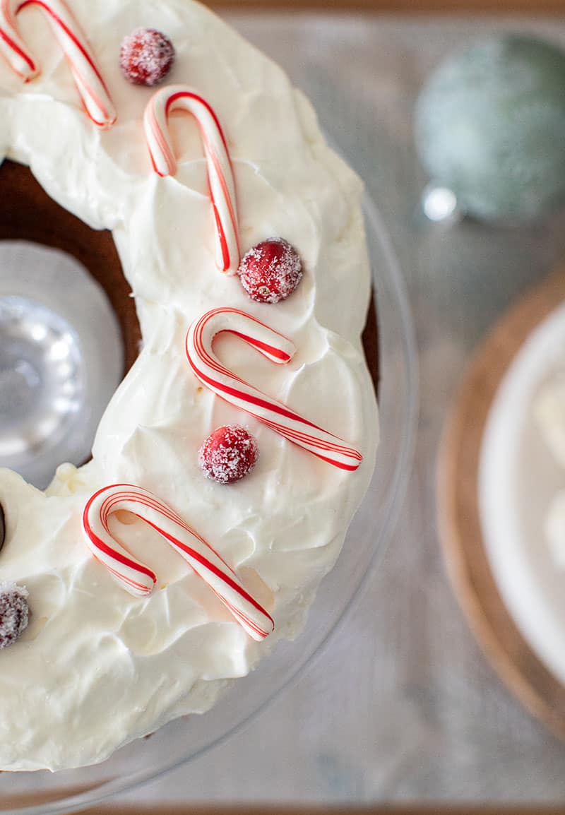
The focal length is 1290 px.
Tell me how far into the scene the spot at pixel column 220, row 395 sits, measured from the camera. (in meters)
0.367 meters.
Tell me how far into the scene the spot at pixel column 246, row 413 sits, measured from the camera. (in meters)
0.373 meters.
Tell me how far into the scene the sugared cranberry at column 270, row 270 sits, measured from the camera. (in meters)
0.373 meters.
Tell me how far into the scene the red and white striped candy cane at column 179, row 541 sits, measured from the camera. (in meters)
0.360 meters.
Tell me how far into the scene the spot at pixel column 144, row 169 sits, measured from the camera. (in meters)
0.383 meters.
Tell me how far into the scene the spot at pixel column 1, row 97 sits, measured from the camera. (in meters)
0.382 meters.
